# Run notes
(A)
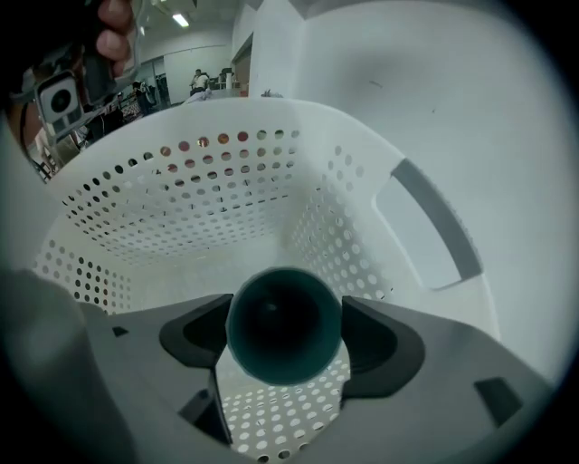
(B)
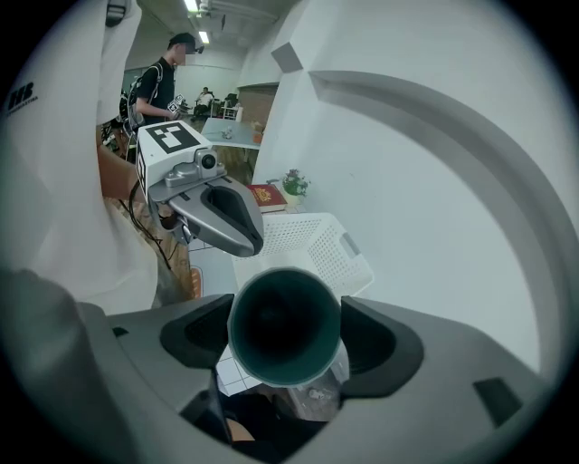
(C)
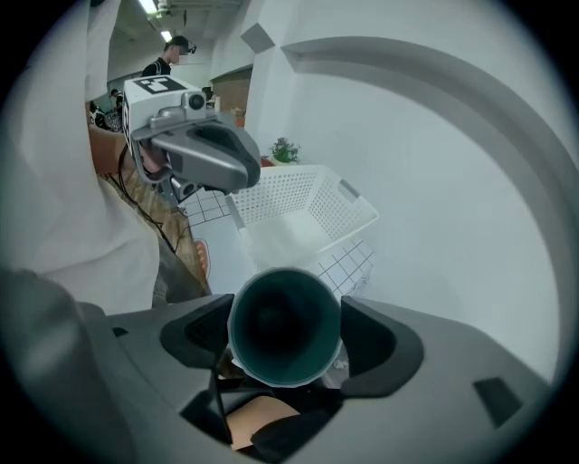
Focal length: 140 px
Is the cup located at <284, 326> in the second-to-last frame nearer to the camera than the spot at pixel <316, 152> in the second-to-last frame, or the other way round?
The cup located at <284, 326> in the second-to-last frame
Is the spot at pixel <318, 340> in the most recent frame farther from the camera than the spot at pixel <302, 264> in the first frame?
No
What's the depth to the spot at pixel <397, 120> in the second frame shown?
40 cm
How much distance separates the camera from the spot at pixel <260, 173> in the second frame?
130 cm
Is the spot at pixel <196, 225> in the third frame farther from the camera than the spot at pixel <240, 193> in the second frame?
Yes
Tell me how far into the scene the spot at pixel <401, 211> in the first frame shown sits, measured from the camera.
30 cm
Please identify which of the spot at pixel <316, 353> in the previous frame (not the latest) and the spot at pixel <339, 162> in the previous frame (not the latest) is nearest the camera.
The spot at pixel <316, 353> in the previous frame (not the latest)
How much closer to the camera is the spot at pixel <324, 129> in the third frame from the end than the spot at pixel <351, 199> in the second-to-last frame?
57 cm
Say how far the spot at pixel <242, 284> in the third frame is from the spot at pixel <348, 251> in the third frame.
41 cm
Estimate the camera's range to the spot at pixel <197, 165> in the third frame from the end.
11 cm
